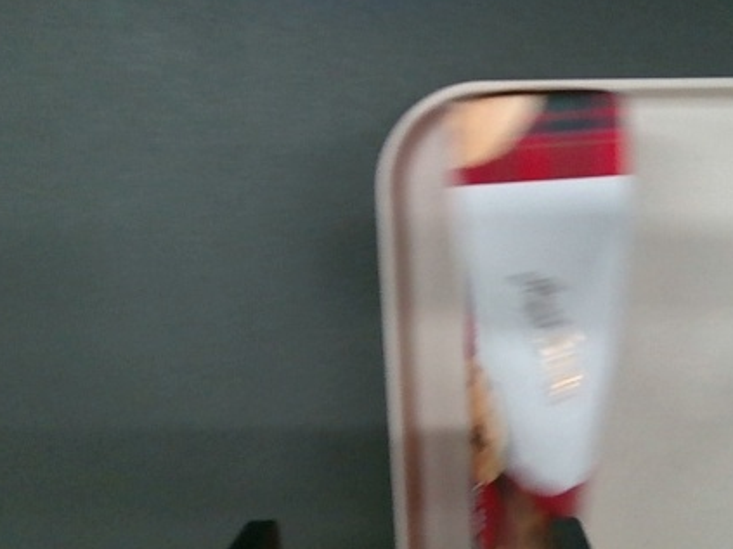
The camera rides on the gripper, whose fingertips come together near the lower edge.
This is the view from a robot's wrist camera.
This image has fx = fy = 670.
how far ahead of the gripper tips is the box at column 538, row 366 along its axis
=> It's 6.0 centimetres.
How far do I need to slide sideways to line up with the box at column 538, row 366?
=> My estimate is 3.9 centimetres to the right.
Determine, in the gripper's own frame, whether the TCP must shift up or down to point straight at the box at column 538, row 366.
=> Move the gripper up.
